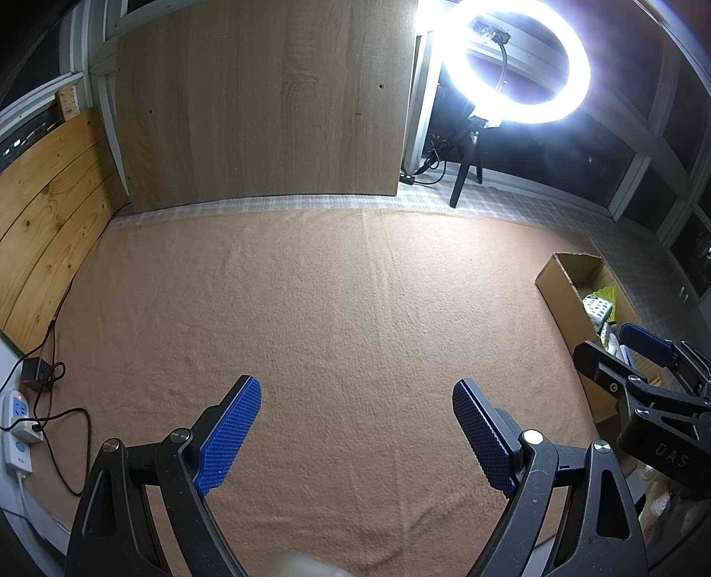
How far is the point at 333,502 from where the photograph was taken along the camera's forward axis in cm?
18.9

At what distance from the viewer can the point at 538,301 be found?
0.351m

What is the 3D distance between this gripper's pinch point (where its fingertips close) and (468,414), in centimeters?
5.8

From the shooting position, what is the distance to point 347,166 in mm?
434

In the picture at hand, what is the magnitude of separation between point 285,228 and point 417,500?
1.270ft

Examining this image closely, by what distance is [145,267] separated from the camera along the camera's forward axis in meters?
0.326

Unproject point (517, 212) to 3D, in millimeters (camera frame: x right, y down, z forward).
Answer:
(362, -206, 518)

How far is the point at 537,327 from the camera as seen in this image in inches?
12.66

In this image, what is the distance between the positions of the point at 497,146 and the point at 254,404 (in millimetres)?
738

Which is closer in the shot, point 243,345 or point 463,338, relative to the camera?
point 243,345

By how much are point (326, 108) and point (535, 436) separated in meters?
0.474

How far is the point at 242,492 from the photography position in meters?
0.183

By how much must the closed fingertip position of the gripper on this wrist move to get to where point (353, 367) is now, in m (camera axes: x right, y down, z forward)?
(-0.003, 0.030, 0.140)

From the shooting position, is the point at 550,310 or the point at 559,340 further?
the point at 550,310

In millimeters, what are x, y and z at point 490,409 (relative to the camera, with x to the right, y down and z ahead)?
(47, 37, 83)

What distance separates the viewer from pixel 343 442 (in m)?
0.224

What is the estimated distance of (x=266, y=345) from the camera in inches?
10.89

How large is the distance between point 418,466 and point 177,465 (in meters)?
0.218

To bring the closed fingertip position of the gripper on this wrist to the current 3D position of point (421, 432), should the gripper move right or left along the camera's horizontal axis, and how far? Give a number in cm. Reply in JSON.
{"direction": "right", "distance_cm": 6.2}

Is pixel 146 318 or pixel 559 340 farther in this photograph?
pixel 559 340

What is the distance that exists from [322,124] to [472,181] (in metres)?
0.395

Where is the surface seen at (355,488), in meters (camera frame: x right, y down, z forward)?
(-0.001, 0.161, 0.198)

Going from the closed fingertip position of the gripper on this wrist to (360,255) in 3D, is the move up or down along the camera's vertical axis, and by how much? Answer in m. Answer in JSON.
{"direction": "up", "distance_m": 0.100}

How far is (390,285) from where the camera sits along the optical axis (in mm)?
342

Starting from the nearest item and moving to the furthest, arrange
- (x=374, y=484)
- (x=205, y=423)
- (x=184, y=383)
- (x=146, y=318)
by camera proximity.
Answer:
(x=205, y=423)
(x=374, y=484)
(x=184, y=383)
(x=146, y=318)

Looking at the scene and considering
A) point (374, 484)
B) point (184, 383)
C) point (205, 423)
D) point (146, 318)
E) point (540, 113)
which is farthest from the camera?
point (540, 113)

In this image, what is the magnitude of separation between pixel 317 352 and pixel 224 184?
0.361 meters
